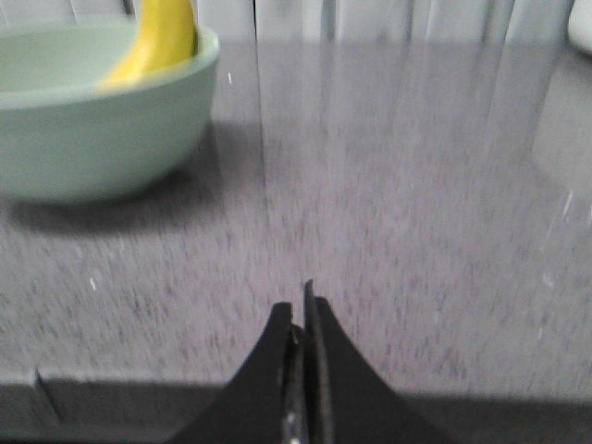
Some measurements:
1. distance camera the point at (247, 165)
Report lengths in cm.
roughly 35.1 cm
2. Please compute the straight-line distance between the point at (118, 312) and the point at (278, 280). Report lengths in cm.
roughly 8.1 cm
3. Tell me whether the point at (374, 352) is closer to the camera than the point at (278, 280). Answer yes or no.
yes
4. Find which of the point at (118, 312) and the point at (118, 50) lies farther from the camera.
the point at (118, 50)
